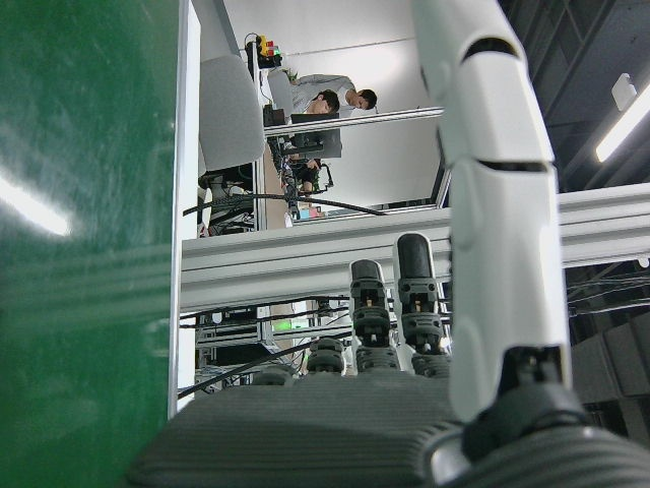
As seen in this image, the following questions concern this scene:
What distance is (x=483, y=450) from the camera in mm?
68

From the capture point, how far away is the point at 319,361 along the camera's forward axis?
7.82 inches

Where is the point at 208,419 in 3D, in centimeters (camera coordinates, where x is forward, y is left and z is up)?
(8.0, 2.0, -2.9)

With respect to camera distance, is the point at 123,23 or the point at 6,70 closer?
the point at 6,70

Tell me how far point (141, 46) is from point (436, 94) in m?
0.231

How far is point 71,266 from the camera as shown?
16.5cm

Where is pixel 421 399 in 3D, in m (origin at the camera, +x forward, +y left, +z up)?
(0.085, -0.017, -0.027)

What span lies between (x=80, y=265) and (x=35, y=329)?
0.039 meters

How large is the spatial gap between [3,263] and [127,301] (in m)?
0.084

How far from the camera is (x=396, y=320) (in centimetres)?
22.2

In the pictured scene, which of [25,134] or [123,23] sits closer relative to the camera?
[25,134]

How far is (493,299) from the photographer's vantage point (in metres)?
0.070

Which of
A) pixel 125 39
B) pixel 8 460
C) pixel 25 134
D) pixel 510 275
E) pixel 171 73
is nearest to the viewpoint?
pixel 510 275

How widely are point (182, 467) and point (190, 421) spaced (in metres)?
0.011

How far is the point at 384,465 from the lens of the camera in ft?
0.222

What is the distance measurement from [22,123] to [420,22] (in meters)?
0.125

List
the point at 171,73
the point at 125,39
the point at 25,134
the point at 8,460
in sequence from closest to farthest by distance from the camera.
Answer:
the point at 8,460
the point at 25,134
the point at 125,39
the point at 171,73

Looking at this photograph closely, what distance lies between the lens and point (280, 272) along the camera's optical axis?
38.6 centimetres

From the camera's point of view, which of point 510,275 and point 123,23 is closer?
point 510,275

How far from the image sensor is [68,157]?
174mm

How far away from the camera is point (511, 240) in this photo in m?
0.071

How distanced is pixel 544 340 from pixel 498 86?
0.041m

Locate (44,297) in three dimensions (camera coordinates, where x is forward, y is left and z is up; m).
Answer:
(0.144, 0.087, -0.015)
